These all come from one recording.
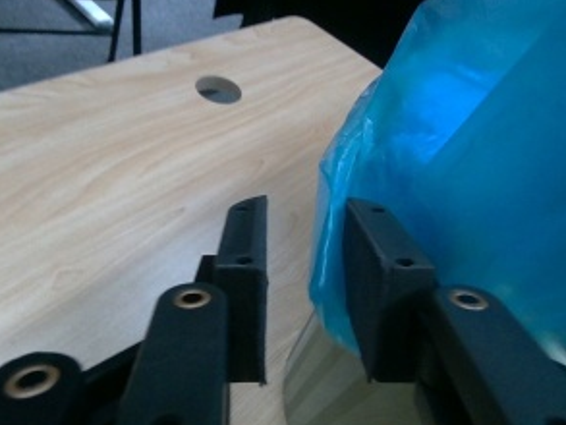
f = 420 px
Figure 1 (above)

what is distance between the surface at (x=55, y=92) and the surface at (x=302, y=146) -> It comes to 23.8cm.
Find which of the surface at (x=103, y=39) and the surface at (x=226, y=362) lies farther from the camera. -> The surface at (x=103, y=39), I'd say.
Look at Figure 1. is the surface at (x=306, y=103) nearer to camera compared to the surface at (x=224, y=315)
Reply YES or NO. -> NO
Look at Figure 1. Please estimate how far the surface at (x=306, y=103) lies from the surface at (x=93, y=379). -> roughly 45.1cm
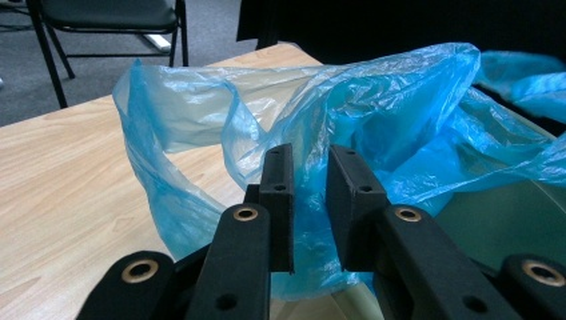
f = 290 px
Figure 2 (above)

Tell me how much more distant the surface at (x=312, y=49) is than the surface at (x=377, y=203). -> Depth difference is 145.6cm.
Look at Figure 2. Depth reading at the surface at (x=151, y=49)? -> Roughly 153.4cm.
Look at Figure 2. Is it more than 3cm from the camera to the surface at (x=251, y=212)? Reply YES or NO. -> YES
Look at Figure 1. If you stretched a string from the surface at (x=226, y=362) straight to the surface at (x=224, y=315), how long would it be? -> I get 0.8cm.
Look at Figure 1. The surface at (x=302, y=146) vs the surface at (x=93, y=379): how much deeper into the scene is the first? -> My estimate is 36.9cm.
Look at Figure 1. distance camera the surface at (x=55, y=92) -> Depth: 37.5cm.
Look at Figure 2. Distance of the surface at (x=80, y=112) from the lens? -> 37.4cm.
